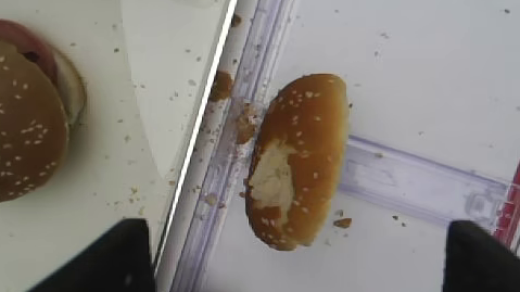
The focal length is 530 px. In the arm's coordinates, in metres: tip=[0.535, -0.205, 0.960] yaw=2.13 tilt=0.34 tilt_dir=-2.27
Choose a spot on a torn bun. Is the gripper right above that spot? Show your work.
Torn bun: at (293, 160)
Where the gripper would land: (323, 177)
Offset right in the image: about -0.012 m
Offset up in the image: about 0.007 m
Image right, in the arm's axes = (cos(yaw), sin(yaw)) = (cos(2.13), sin(2.13)) = (-0.531, 0.848)
Image up, in the arm's axes = (-sin(yaw), cos(yaw)) = (-0.848, -0.531)
Move = offset right * image right + offset up * image up = -0.012 * (-0.531, 0.848) + 0.007 * (-0.848, -0.531) = (0.000, -0.014) m
Target = tip + move = (0.535, -0.205) + (0.000, -0.014) = (0.535, -0.219) m
Length of the move = sqrt(0.000^2 + (-0.014)^2) = 0.014 m
Lined up (within 0.02 m)? 0.014 < 0.02, so yes
